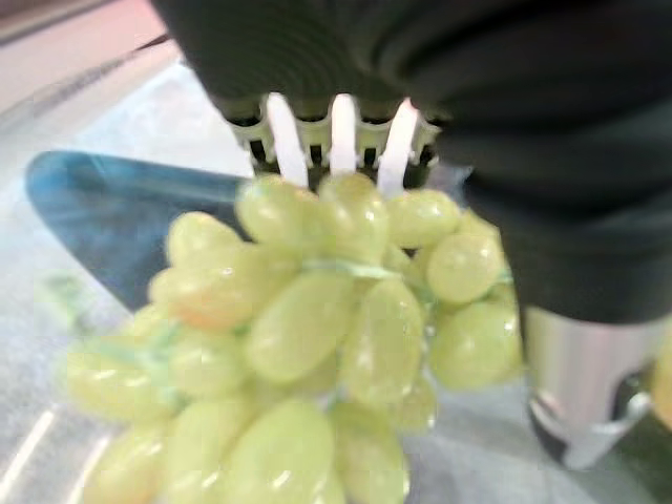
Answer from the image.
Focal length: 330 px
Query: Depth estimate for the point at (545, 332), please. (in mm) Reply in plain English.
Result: Seen from the camera, the point at (545, 332) lies at a depth of 63 millimetres.
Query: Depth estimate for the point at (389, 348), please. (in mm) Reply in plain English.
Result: Seen from the camera, the point at (389, 348) lies at a depth of 86 millimetres.
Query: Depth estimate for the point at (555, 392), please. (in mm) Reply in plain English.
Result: Seen from the camera, the point at (555, 392) lies at a depth of 68 millimetres.
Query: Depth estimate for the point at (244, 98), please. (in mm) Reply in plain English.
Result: Seen from the camera, the point at (244, 98) lies at a depth of 85 millimetres.
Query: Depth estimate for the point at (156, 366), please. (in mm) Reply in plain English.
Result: Seen from the camera, the point at (156, 366) lies at a depth of 97 millimetres.
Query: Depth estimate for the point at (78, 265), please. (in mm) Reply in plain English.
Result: Seen from the camera, the point at (78, 265) lies at a depth of 200 millimetres.
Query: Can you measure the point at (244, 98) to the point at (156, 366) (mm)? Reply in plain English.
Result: The actual distance between the point at (244, 98) and the point at (156, 366) is close to 79 millimetres.
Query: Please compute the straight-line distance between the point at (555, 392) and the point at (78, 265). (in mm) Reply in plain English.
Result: distance from the point at (555, 392) to the point at (78, 265) is roughly 244 millimetres
